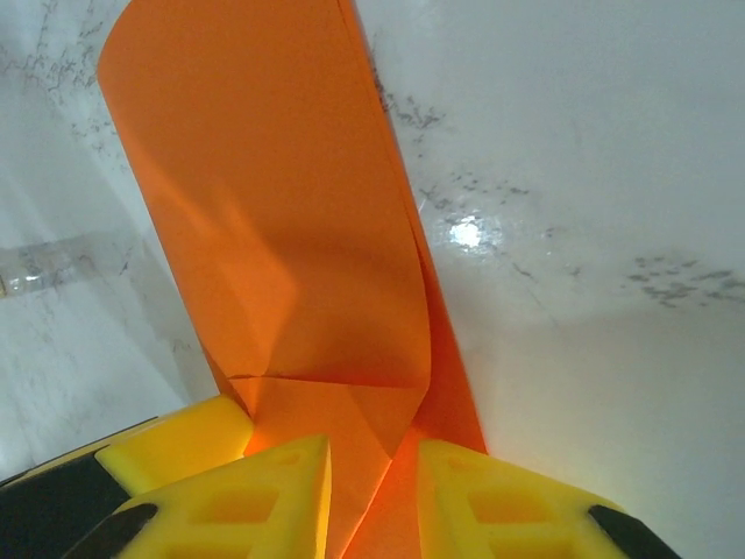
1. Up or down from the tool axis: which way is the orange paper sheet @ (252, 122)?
up
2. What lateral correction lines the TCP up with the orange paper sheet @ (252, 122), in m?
0.028 left
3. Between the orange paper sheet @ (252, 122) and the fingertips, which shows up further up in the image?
the orange paper sheet @ (252, 122)
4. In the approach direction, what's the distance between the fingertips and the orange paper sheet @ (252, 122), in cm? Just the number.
3.7
